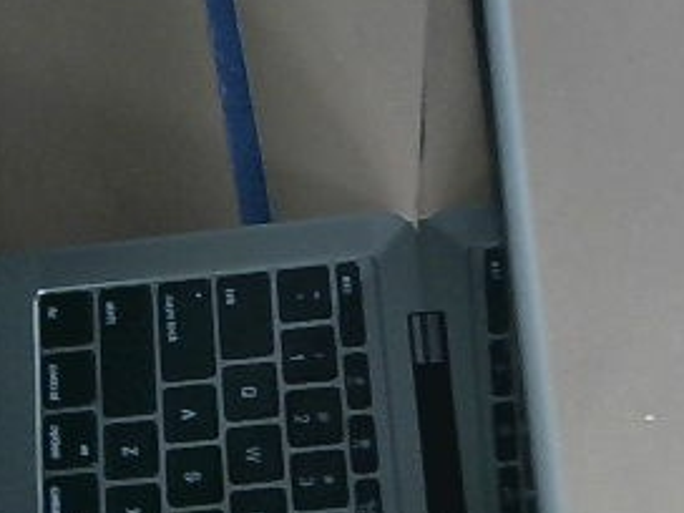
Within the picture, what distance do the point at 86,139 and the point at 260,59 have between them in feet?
0.206

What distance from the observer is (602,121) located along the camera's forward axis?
37.2cm

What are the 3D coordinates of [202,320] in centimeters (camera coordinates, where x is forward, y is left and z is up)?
(36.0, 4.3, -2.0)

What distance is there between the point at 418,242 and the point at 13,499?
0.146 meters

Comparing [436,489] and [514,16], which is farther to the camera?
[514,16]

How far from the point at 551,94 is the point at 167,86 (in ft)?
0.410

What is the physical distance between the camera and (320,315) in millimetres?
356

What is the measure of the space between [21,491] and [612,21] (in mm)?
237

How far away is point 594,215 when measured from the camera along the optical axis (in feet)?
1.192

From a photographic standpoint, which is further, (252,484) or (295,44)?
(295,44)

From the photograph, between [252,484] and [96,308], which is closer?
[252,484]

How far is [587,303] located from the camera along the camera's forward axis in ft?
1.165

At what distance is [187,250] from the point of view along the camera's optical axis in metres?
0.368

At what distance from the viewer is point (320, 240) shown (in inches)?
14.34

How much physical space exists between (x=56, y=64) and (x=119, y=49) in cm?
2.2

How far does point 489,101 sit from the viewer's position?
14.6 centimetres

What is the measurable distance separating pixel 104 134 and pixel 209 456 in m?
0.115

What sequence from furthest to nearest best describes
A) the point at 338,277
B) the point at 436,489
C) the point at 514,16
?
the point at 514,16 → the point at 338,277 → the point at 436,489

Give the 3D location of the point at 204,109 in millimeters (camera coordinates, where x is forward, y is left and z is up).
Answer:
(389, 45, 48)

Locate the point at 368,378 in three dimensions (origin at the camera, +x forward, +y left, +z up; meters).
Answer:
(0.348, -0.008, -0.037)

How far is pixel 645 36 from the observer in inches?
14.94

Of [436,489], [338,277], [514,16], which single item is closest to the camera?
[436,489]

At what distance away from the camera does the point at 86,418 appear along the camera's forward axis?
35.4 cm
